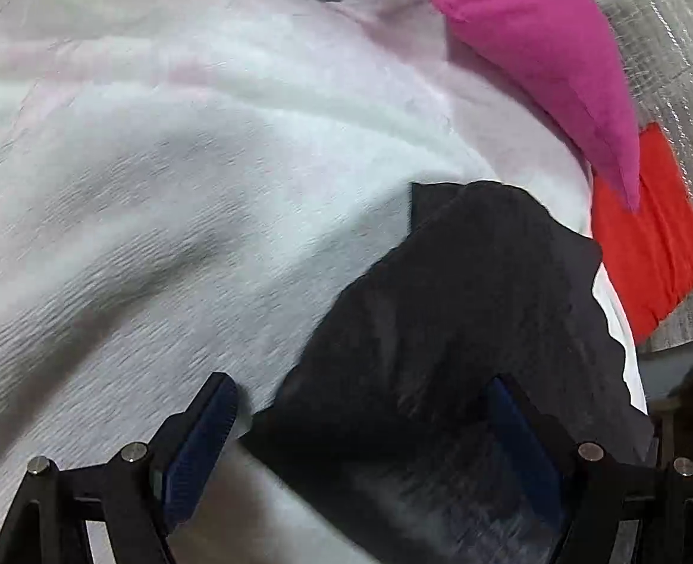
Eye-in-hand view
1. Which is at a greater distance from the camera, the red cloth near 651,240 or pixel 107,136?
I'd go with the red cloth near 651,240.
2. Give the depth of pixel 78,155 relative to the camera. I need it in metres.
It's roughly 0.108 m from the lens.
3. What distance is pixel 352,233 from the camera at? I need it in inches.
That's 7.1 in.
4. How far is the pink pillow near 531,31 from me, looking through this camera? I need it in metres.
Maybe 0.233 m.
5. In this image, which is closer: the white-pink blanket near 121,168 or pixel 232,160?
Closer: the white-pink blanket near 121,168
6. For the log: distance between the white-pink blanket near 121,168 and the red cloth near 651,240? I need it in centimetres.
Roughly 84.4 cm in a straight line.
